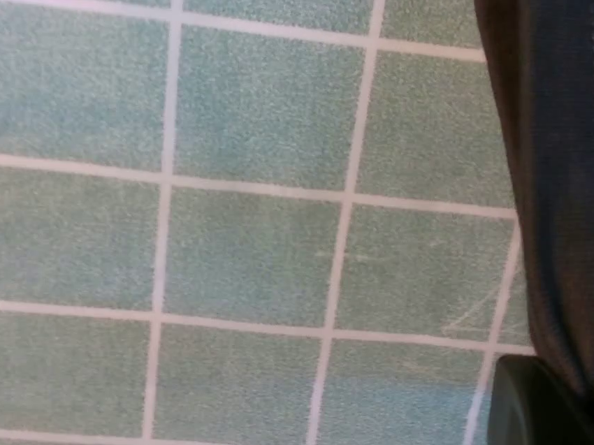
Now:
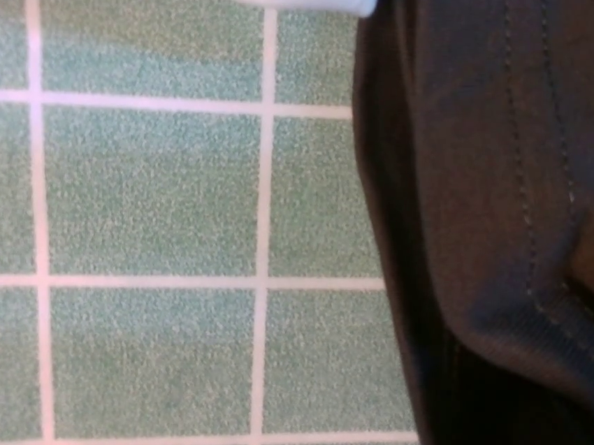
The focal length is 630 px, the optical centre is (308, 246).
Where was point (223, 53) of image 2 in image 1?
out of view
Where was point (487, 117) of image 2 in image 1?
out of view
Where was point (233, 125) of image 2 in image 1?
out of view
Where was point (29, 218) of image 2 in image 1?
out of view
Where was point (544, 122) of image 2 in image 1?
out of view
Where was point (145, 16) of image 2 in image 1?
out of view
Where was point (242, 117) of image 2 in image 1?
out of view
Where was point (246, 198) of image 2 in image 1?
out of view
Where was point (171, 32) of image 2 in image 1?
out of view
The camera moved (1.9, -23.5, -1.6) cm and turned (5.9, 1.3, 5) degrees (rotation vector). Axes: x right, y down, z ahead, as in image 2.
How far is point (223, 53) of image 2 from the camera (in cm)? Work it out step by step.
Match in image 1: out of view, so can't triangulate
Depth by eye ≈ 13.0 cm
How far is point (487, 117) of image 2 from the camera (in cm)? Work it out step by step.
Match in image 1: out of view, so can't triangulate
Depth by eye ≈ 12.5 cm
